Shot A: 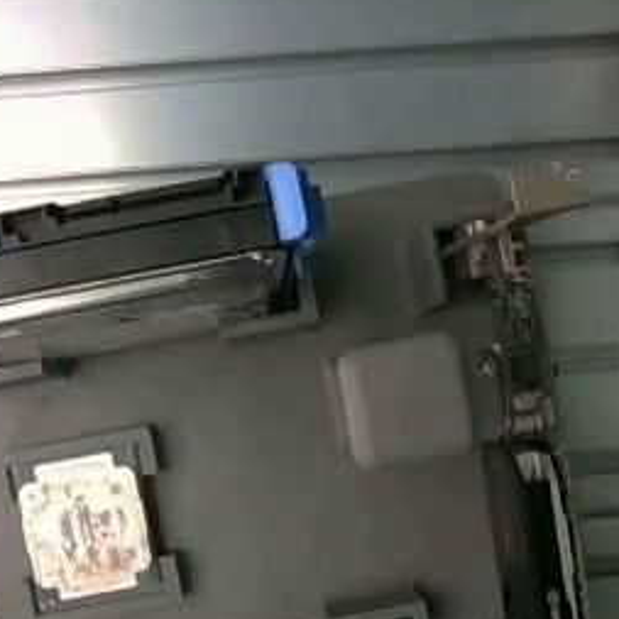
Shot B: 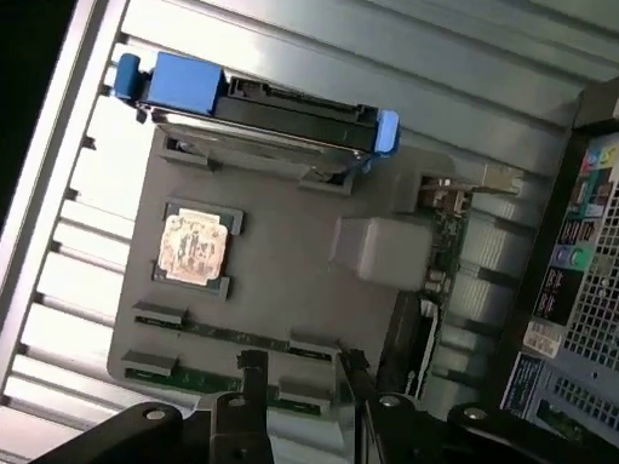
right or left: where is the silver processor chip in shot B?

left

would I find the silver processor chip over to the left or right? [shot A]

left

